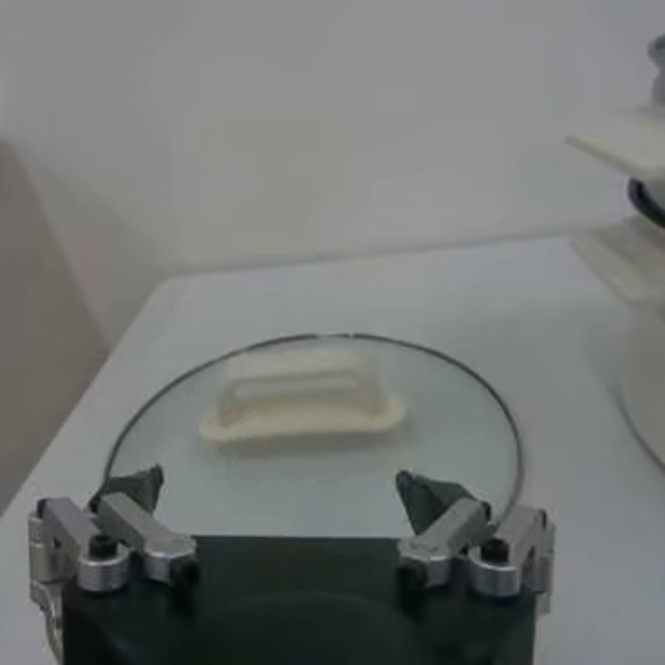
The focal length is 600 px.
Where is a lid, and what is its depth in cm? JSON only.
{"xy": [302, 483], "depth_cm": 38.6}
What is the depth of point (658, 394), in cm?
32.7
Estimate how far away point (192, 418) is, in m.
0.46
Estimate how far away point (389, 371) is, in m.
0.47
